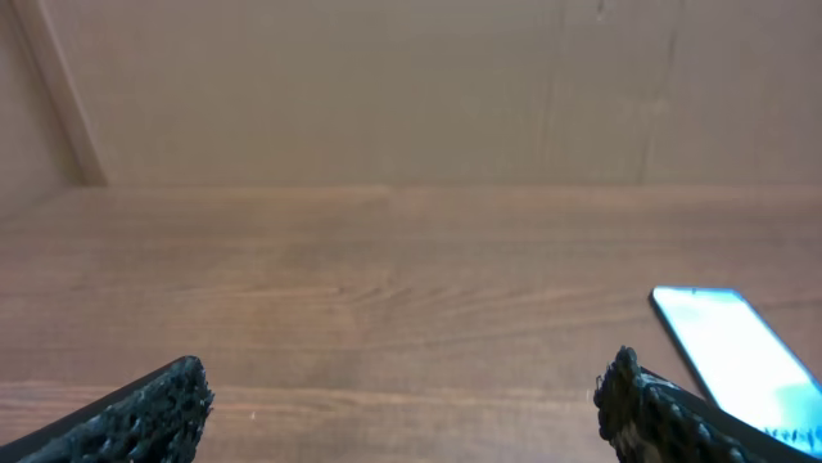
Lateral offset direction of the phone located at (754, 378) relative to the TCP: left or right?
Right.
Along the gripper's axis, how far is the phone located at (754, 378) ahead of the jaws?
0.145 m.
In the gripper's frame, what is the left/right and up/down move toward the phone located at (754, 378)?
0.241 m to the right, 0.148 m down.
